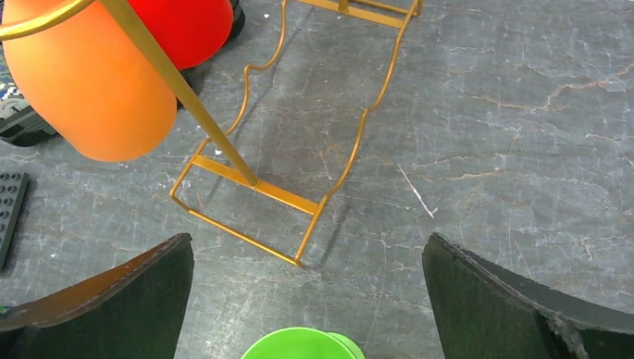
[INFO] Euclidean distance the point at <36, 143> to the point at <193, 340> (centimeters): 34
[INFO] which nearer the point at <193, 340> or the point at <36, 143>: point at <193, 340>
[INFO] lens-to-point at <94, 322> distance (centimeters): 8
[INFO] shallower of the point at <229, 95> and the point at <524, 136>: point at <524, 136>
[INFO] straight-line distance the point at <229, 95> to the point at <63, 226> (centimeters): 25
